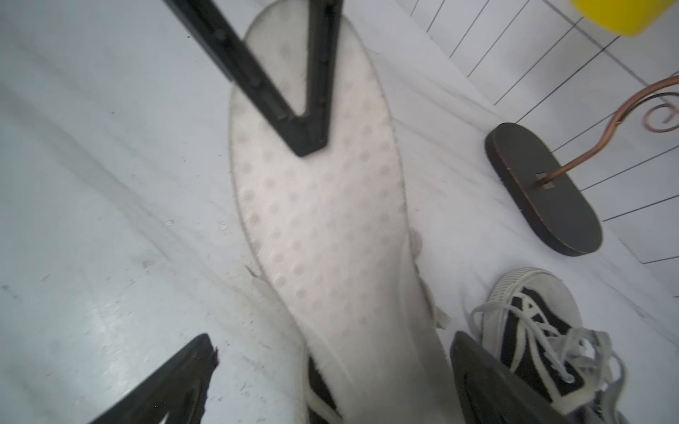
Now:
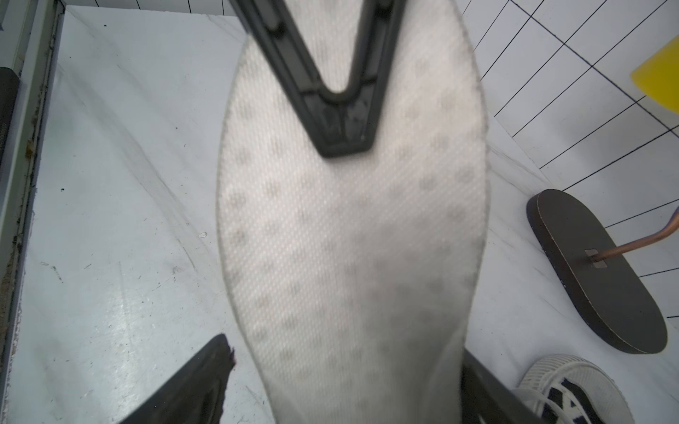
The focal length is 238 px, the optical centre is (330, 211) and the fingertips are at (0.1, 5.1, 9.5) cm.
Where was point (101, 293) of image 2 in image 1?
[68, 302]
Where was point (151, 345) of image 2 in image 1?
[137, 340]
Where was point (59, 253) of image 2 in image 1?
[7, 271]
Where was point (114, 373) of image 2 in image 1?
[104, 375]
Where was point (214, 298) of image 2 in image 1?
[195, 283]
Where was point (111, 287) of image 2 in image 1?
[78, 294]
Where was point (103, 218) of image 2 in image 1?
[50, 225]
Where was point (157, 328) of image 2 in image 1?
[140, 323]
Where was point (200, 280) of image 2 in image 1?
[176, 268]
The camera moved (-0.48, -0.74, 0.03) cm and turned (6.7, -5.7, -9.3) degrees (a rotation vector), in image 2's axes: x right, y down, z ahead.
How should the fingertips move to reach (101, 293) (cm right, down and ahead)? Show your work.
In image 1: (68, 302)
Lens distortion: small
Without the rotation = (68, 302) rotated by (-6.7, 5.7, 9.3) degrees = (94, 284)
Shift in y = 284 - 293 = -9 px, too small to triangulate
Estimated depth ≈ 20.0 cm
Right of the camera ≈ -19.3 cm
Down from the camera ≈ 6.5 cm
Offset = (right, down, depth) - fingertips = (-19.3, 6.5, 20.0) - (0.1, 5.1, 9.5) = (-19.4, 1.4, 10.5) cm
Between the fingers? no
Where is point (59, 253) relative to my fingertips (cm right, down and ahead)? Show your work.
In image 1: (7, 271)
Lens distortion: small
Without the rotation = (7, 271) rotated by (-6.7, 5.7, 9.3) degrees = (54, 245)
Shift in y = 245 - 253 = -8 px, too small to triangulate
Estimated depth ≈ 20.7 cm
Right of the camera ≈ -23.6 cm
Down from the camera ≈ 3.4 cm
Offset = (right, down, depth) - fingertips = (-23.6, 3.4, 20.7) - (0.1, 5.1, 9.5) = (-23.7, -1.7, 11.2) cm
Between the fingers? no
